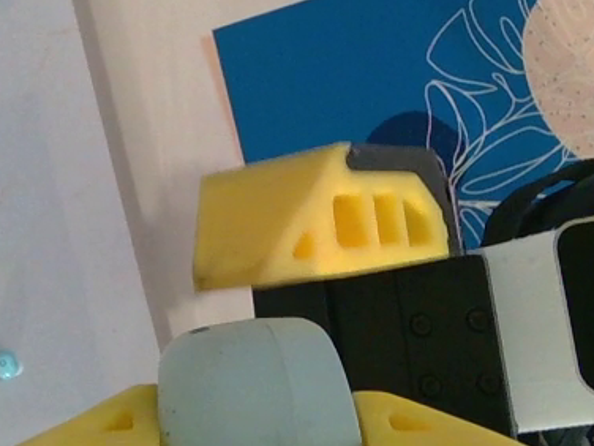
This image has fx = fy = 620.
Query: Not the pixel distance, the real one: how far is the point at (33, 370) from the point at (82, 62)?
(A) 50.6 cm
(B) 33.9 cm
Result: B
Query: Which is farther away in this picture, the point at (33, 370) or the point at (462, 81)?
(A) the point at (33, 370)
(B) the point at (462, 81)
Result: B
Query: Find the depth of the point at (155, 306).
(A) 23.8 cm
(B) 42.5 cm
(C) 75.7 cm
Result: C
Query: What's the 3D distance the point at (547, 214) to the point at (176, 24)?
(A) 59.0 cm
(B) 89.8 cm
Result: A
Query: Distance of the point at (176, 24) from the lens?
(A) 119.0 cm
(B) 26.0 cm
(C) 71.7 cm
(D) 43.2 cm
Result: C
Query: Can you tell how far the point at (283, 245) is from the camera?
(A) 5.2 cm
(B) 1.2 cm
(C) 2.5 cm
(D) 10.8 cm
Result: D
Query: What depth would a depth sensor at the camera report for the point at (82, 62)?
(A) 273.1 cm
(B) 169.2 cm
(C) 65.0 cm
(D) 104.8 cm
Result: C
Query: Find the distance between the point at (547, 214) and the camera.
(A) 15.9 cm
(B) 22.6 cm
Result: B
